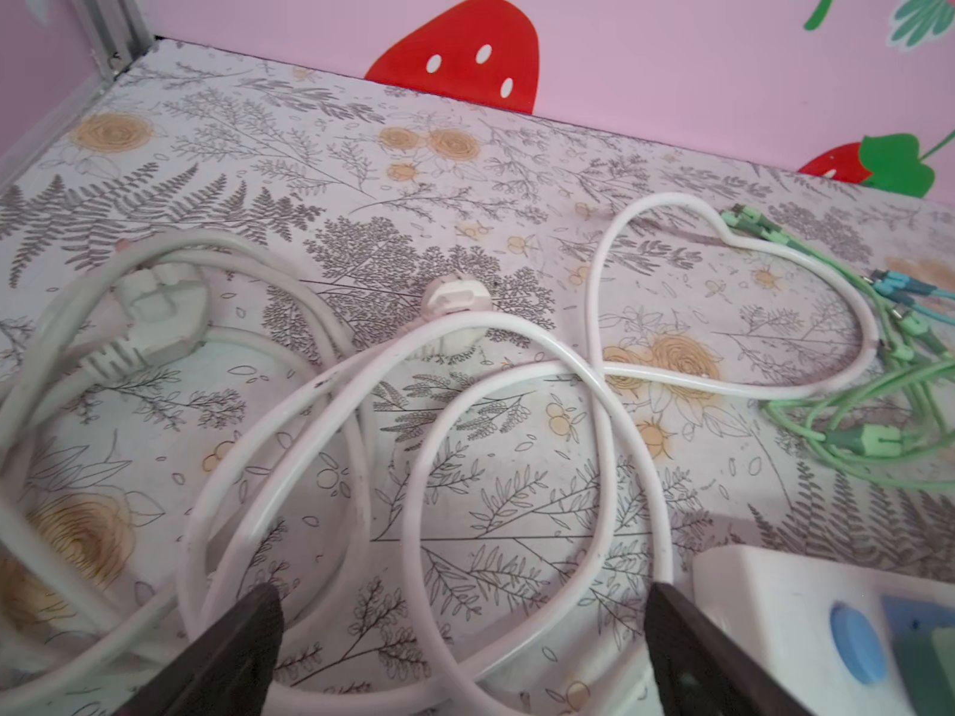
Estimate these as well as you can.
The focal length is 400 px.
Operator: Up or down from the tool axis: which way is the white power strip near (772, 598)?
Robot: To aim directly at the white power strip near (772, 598), the end effector must shift, in its own frame, down.
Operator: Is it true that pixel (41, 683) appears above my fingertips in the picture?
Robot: No.
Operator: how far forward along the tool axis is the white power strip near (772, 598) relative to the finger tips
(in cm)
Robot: Only counting the approach direction, the white power strip near (772, 598) is forward of the fingertip plane by 2.3 centimetres.
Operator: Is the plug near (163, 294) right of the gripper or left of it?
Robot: Aligning the TCP with the plug near (163, 294) requires a shift to the left.
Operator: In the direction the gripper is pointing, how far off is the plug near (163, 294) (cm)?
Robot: In the pointing direction, the distance still to close between the jaws and the plug near (163, 294) is 10.2 centimetres.
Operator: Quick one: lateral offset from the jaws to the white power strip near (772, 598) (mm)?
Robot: Relative to the jaws, the side-to-side position of the white power strip near (772, 598) is 100 millimetres right.
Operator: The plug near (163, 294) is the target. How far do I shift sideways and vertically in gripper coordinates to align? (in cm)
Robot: The in-plane displacement from the gripper axis to the plug near (163, 294) amounts to 12.9 centimetres left and 3.9 centimetres up.
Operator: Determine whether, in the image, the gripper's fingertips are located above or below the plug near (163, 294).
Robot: In the image, the gripper's fingertips are below the plug near (163, 294).
